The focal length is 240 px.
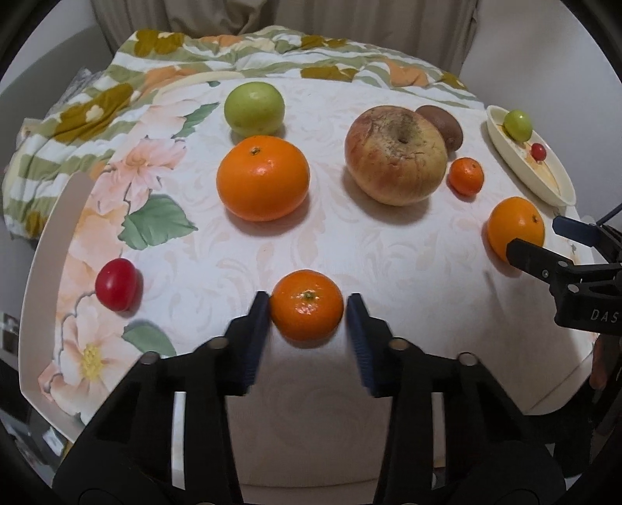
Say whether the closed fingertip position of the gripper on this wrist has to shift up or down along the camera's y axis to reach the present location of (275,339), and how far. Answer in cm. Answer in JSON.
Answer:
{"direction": "down", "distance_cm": 2.2}

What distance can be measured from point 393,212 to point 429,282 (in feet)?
0.191

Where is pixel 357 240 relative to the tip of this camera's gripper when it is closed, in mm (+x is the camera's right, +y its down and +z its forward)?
(32, -33, 26)

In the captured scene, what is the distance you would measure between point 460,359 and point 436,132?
0.451 ft

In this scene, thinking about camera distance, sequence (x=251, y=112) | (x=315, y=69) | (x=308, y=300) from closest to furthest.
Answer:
(x=308, y=300) → (x=251, y=112) → (x=315, y=69)

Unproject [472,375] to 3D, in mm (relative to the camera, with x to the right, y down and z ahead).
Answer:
(53, 45, 55)

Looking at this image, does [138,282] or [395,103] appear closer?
[138,282]

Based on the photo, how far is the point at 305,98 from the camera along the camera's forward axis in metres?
0.241

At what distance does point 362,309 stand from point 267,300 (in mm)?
45

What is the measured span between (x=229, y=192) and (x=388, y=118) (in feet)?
0.354

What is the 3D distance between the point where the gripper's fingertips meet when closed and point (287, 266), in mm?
26

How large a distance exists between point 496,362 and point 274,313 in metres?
0.161

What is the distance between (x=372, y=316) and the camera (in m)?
0.133

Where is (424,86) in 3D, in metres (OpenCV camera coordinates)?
(0.438, -0.581, 0.708)

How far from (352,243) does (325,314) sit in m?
0.063

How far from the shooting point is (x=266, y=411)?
0.101m

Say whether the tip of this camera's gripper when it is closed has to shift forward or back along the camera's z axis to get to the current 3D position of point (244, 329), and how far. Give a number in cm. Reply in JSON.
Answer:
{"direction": "back", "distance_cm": 4.2}

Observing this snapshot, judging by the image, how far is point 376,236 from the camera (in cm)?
15.9

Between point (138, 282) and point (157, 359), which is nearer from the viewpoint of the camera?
point (157, 359)

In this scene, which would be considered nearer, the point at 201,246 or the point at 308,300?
the point at 308,300

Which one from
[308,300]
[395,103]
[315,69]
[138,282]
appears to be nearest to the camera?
[308,300]

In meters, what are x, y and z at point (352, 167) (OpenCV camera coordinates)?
(0.027, -0.045, 0.148)

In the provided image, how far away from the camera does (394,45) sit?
3.294 ft

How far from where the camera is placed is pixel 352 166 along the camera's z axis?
0.488ft

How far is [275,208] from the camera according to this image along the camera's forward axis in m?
0.135

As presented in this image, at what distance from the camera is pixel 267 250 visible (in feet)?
0.487

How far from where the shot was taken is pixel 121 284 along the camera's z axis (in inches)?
4.30
